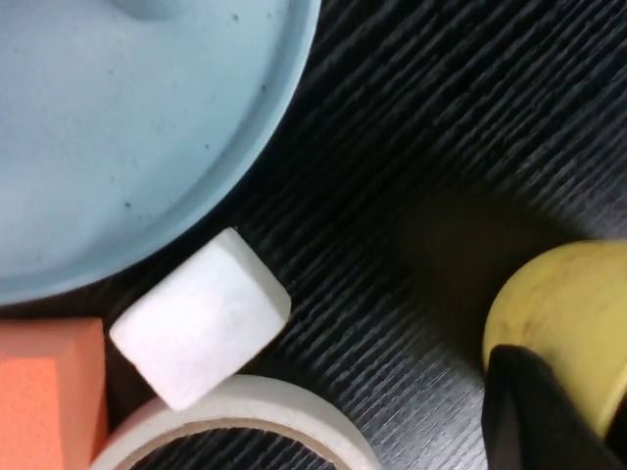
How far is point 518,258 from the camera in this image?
0.531ft

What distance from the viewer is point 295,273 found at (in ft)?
0.52

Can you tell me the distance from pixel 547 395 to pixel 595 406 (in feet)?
0.04

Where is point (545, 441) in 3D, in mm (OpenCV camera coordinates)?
(31, 27, 81)

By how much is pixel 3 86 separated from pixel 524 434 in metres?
0.13

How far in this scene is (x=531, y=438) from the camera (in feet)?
0.27

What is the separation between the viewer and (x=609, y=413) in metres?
0.10

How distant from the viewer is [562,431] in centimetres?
8.3

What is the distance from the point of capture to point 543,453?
78 millimetres

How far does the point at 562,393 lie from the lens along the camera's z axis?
0.10 metres

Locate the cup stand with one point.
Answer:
(128,137)

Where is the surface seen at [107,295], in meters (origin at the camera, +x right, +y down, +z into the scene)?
(-0.053, 0.014, 0.151)

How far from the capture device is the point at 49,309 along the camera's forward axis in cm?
15.0
